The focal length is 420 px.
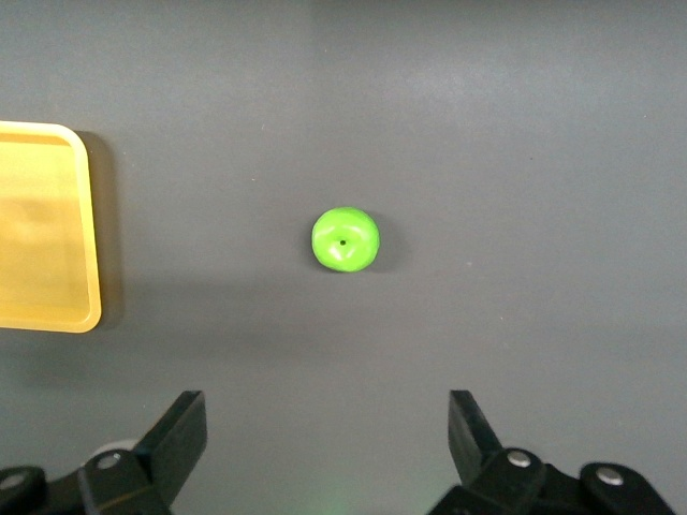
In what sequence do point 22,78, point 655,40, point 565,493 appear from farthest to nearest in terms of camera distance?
point 22,78, point 655,40, point 565,493

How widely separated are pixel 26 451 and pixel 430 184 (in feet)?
2.352

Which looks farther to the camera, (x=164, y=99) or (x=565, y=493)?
(x=164, y=99)

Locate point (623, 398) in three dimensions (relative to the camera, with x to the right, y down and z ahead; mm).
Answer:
(380, 191, 564)

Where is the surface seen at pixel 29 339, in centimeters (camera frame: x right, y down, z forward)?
(-45.0, 11.4, 58.5)

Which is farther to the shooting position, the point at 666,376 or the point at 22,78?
the point at 666,376

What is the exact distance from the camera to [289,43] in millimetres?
479

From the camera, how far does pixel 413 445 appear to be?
23.46 inches

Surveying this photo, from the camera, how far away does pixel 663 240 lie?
0.512 meters

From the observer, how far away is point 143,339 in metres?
0.576

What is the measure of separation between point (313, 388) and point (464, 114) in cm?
40.9

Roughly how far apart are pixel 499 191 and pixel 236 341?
396 millimetres

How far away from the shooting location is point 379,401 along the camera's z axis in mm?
582

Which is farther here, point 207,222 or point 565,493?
point 207,222

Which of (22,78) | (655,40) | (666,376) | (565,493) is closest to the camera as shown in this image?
(565,493)

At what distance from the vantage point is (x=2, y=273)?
1.840 feet

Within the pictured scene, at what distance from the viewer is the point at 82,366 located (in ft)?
1.937

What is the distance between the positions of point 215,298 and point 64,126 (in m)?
0.284

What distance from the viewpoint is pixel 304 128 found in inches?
19.68

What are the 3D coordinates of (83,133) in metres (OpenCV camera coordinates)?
(-0.328, -0.157, 0.513)

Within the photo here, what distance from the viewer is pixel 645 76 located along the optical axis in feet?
1.541

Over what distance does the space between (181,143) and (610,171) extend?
522 mm

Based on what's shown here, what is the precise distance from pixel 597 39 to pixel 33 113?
675mm
